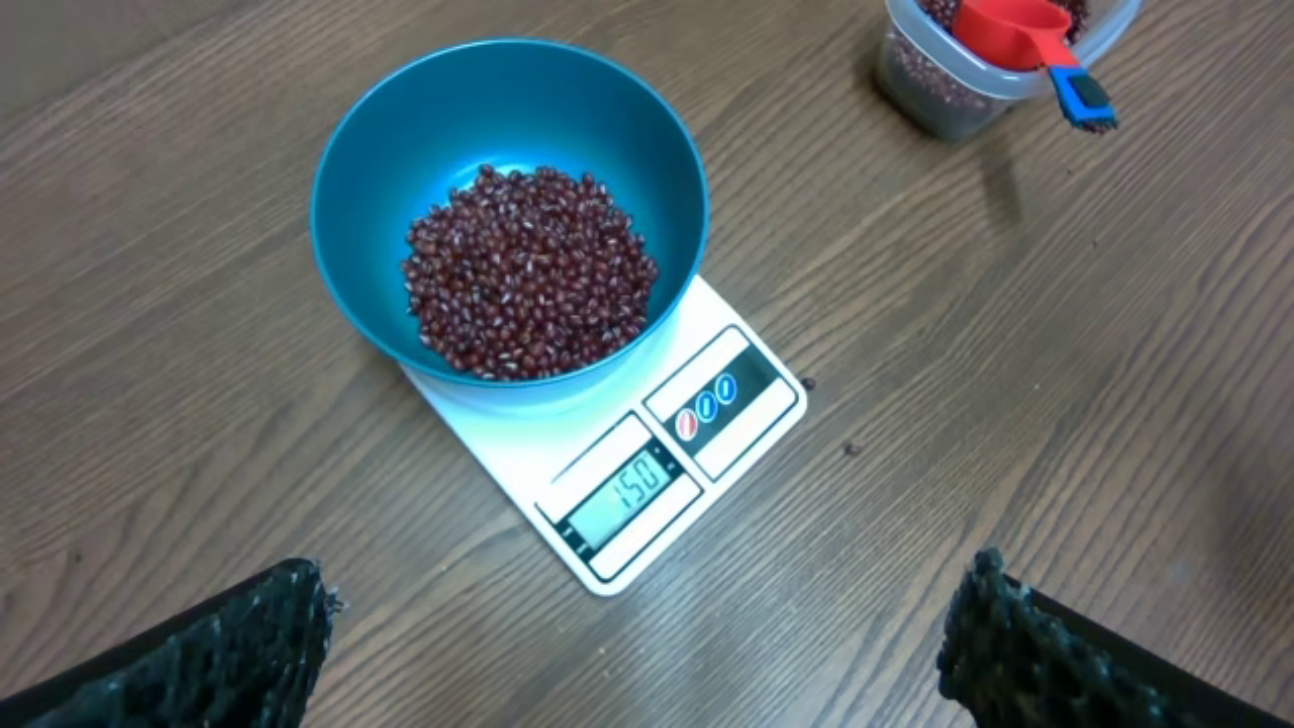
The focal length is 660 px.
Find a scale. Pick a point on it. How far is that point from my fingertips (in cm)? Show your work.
Where the fingertips would meet: at (643, 598), depth ≈ 9.5 cm
Scale: at (613, 453), depth ≈ 32.8 cm
Ahead = object depth - fingertip depth = 32.8 - 9.5 = 23.3 cm
Right of the fingertips ≈ -1.7 cm
Down from the fingertips ≈ 1.0 cm
Total distance = sqrt(ahead^2 + right^2 + down^2) = sqrt(23.3^2 + (-1.7)^2 + 1.0^2) = 23.4 cm
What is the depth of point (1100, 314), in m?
0.401
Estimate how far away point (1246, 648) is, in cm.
34.5
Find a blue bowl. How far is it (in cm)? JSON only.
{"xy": [514, 102], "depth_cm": 32.6}
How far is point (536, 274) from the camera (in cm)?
31.2
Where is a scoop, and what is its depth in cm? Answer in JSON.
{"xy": [1013, 31], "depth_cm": 37.7}
